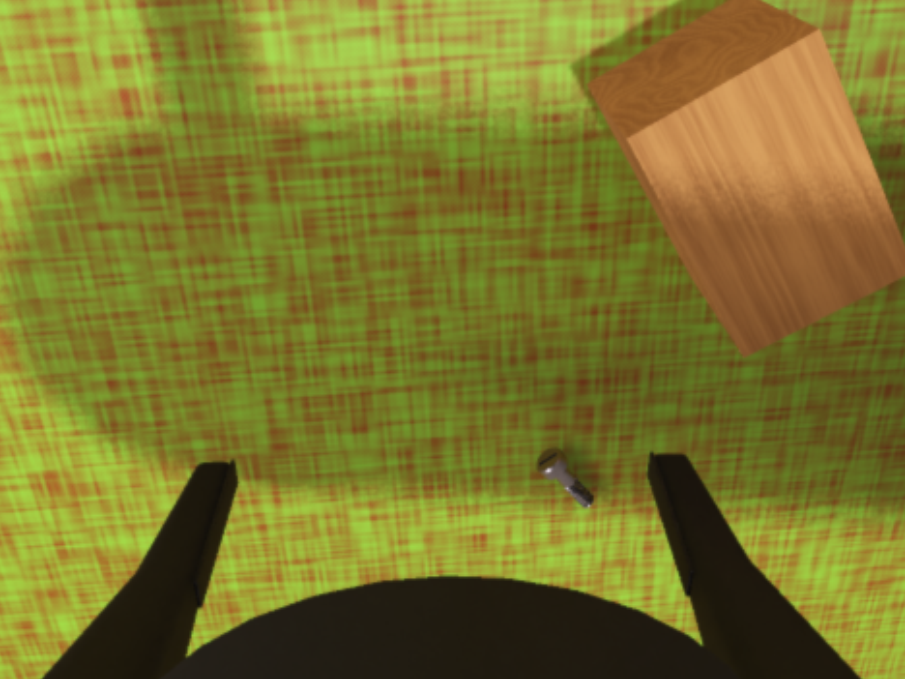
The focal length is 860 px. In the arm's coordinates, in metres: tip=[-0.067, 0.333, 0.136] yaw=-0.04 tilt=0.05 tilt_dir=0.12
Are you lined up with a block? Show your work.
Block: pixel (755, 169)
Spot straight below the gripper: (432, 338)
Offset right in the picture ≈ 0.056 m
Offset up in the picture ≈ 0.053 m
Picture right, in the arm's axes = (cos(yaw), sin(yaw)) = (cos(-0.04), sin(-0.04)) = (0.999, -0.040)
Picture up, in the arm's axes = (-sin(yaw), cos(yaw)) = (0.040, 0.999)
Move = offset right × picture right + offset up × picture up = 0.056 × (0.999, -0.040) + 0.053 × (0.040, 0.999) = (0.058, 0.051) m
Target = tip + move = (-0.067, 0.333) + (0.058, 0.051) = (-0.009, 0.384) m
Length of the move = √(0.058² + 0.051²) = 0.077 m
Lined up (within 0.02 m)? 0.077 ≥ 0.02, so no
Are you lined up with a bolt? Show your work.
Bolt: pixel (559, 471)
Spot straight below the gripper: (432, 338)
Offset right in the picture ≈ 0.030 m
Offset up in the picture ≈ -0.035 m
Picture right, in the arm's axes = (cos(yaw), sin(yaw)) = (cos(-0.04), sin(-0.04)) = (0.999, -0.040)
Picture up, in the arm's axes = (-sin(yaw), cos(yaw)) = (0.040, 0.999)
Move = offset right × picture right + offset up × picture up = 0.030 × (0.999, -0.040) + (-0.035) × (0.040, 0.999) = (0.029, -0.036) m
Target = tip + move = (-0.067, 0.333) + (0.029, -0.036) = (-0.038, 0.297) m
Length of the move = √(0.029² + (-0.036)²) = 0.046 m
Lined up (within 0.02 m)? 0.046 ≥ 0.02, so no
